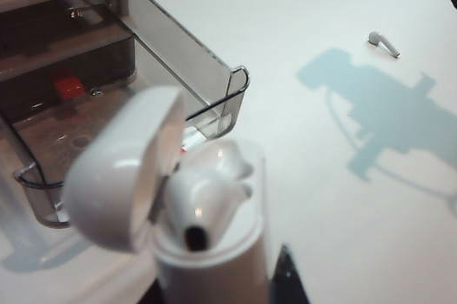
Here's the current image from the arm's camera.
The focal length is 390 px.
Jaw opening for the lid at (111, 181) (cm)? 1.3
